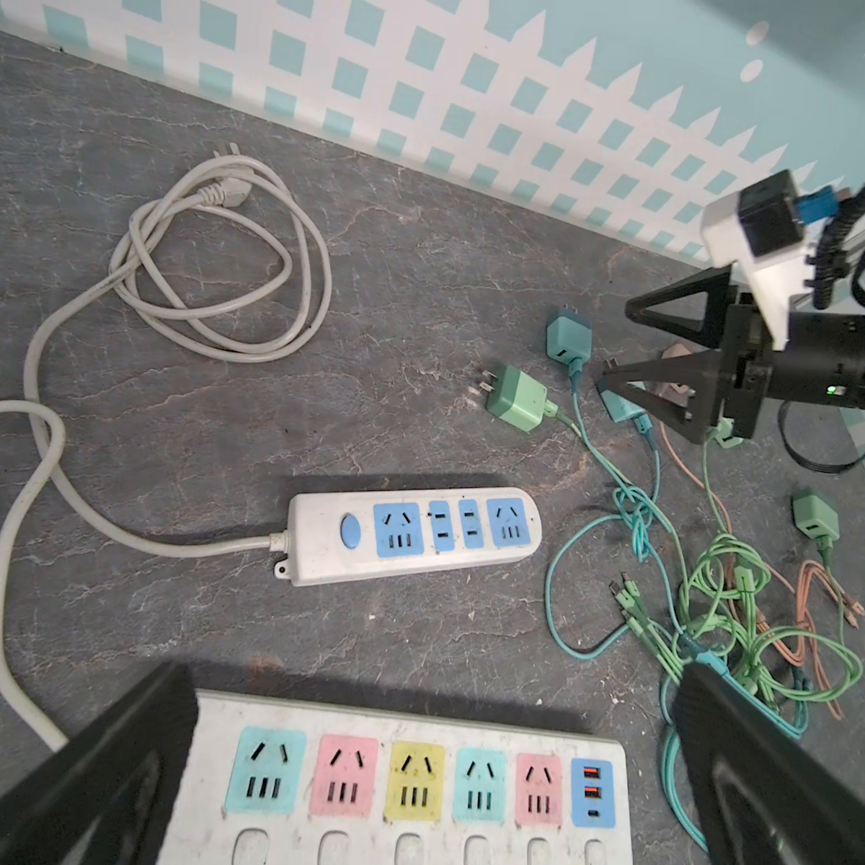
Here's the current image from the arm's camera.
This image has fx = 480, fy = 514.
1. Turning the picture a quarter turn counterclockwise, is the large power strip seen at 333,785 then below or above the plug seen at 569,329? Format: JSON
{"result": "below"}
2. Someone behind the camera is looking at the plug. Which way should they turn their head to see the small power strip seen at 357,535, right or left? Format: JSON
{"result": "left"}
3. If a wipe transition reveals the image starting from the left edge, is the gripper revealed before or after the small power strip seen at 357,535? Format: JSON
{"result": "after"}
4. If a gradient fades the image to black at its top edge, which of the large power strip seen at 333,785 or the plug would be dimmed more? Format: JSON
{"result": "the plug"}
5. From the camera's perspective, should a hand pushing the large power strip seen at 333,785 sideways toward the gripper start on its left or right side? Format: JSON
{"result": "left"}
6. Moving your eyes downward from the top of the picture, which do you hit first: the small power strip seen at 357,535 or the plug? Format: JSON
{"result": "the plug"}
